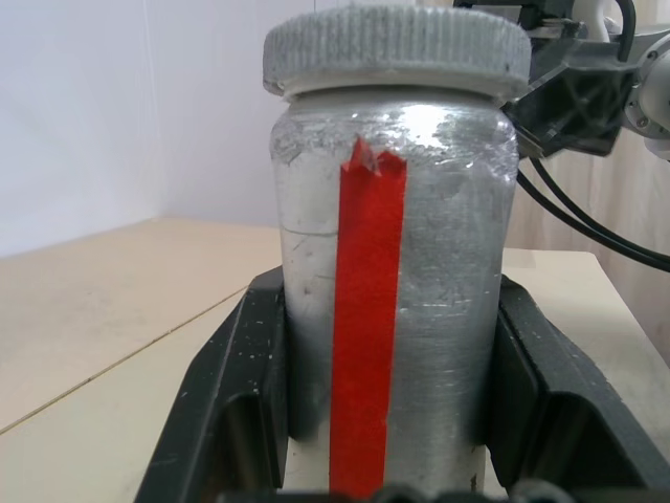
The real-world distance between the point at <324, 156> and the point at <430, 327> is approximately 0.030 metres.
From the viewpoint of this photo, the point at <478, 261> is 0.063 metres away.
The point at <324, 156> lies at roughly 0.061 metres from the camera.
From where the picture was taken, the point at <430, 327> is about 0.062 metres away.
